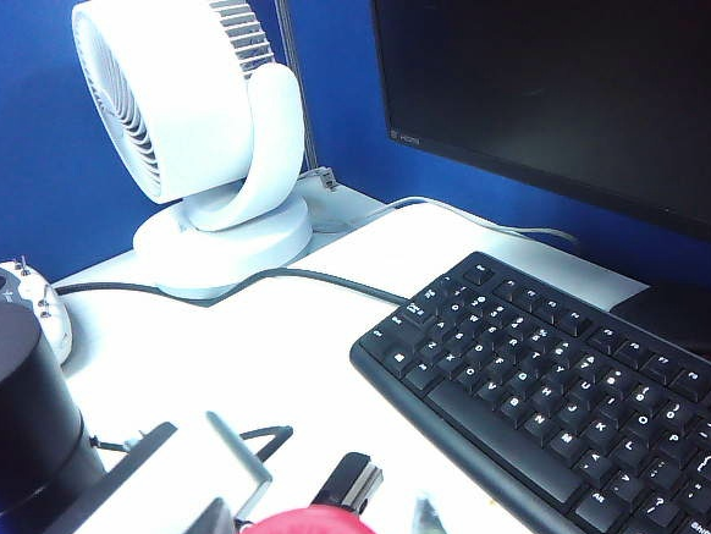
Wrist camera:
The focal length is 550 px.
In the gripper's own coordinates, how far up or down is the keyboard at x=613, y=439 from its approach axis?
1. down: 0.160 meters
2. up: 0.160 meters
1
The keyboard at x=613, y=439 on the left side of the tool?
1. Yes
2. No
2
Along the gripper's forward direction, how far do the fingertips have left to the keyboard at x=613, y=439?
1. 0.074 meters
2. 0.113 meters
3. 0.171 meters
3
